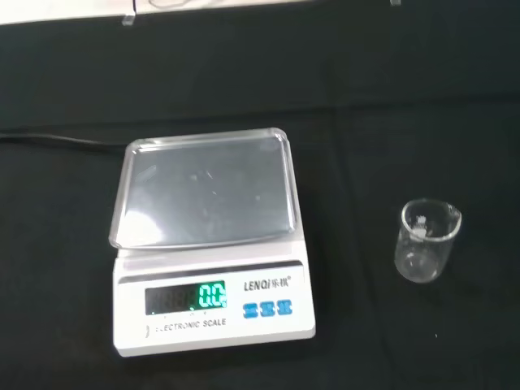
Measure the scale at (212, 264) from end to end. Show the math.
Real size ≈ 18.0 cm
Endpoints: (119, 249), (302, 231)
Size in pixels = √((302 − 119)² + (249 − 231)²) = 184 px
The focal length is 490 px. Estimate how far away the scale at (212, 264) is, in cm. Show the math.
Distance from the camera = focal length × real size ÷ size in pixels = 490 × 18.0 ÷ 184 = 47.9 cm
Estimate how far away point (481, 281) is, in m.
0.51
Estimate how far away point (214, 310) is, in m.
0.47
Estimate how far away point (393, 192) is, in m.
0.60
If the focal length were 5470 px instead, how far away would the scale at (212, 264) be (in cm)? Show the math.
Distance from the camera = focal length × real size ÷ size in pixels = 5470 × 18.0 ÷ 184 = 535.1 cm
